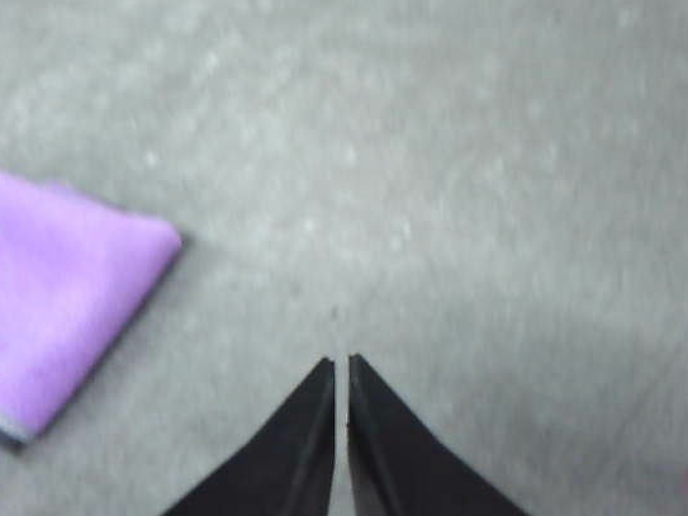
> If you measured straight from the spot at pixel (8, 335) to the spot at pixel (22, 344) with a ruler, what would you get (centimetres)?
roughly 1.3 centimetres
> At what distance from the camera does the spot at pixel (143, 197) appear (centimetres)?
roughly 35.1 centimetres
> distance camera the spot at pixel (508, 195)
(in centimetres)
roughly 29.6 centimetres
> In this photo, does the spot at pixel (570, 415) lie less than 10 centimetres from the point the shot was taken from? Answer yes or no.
no
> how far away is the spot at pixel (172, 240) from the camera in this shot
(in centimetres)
roughly 30.2 centimetres
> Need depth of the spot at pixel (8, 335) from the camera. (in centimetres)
roughly 30.1 centimetres
